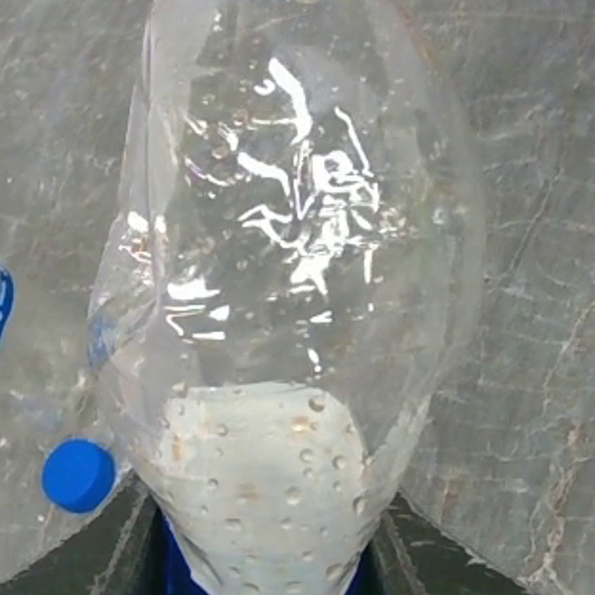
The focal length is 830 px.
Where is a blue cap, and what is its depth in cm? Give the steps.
Pixel: (81, 466)
Endpoints: (62, 508), (95, 443)
Span in pixels = sqrt((95 - 62)^2 + (508 - 443)^2) = 73 px
Actual span ≈ 3.0 cm
Depth = focal length * actual span / span in pixels = 830 * 3.0 / 73 = 34.1 cm
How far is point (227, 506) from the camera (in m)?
0.087
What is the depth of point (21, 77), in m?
0.507
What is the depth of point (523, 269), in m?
0.315
